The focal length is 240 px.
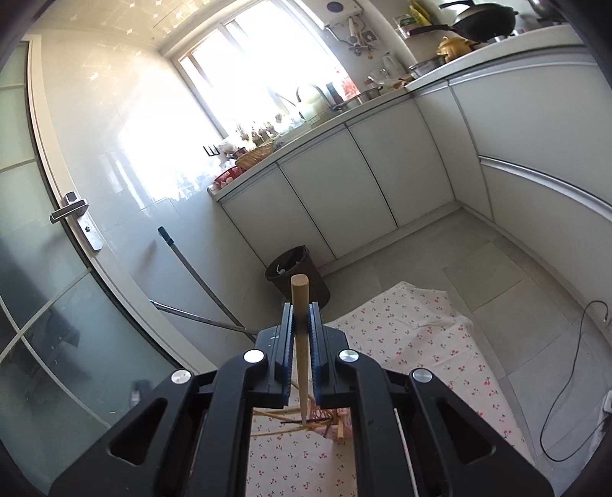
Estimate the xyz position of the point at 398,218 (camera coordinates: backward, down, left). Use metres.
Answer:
(-1.231, -0.192, -0.538)

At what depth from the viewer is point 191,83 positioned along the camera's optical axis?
1.457m

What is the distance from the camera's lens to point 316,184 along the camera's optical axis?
118.1cm

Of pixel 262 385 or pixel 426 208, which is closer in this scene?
pixel 262 385

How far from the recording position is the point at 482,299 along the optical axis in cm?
66.9

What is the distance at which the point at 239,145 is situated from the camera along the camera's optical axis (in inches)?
63.99

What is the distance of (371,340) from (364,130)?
0.965 meters

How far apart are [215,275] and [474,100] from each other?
4.030 ft

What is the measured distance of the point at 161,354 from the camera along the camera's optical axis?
48.3 centimetres

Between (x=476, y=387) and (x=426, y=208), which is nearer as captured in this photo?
(x=476, y=387)

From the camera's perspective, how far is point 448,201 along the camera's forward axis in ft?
3.770

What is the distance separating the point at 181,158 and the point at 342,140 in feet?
2.827

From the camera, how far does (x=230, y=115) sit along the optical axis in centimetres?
160.8

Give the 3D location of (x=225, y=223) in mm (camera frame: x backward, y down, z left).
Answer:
(-1243, -162, 420)

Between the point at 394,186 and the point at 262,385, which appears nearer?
the point at 262,385

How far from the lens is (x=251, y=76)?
1434 mm

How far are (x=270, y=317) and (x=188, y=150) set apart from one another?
3.532 ft
